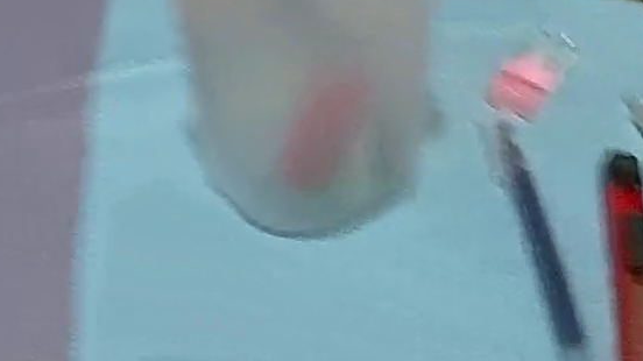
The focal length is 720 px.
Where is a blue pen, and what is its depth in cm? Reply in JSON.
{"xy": [565, 321], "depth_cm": 19.8}
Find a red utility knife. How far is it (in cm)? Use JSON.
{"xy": [623, 191], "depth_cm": 22.4}
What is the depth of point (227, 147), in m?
0.19
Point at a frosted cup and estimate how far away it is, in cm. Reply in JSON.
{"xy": [306, 49], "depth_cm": 16.1}
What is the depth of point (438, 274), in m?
0.21
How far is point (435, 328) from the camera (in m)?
0.19
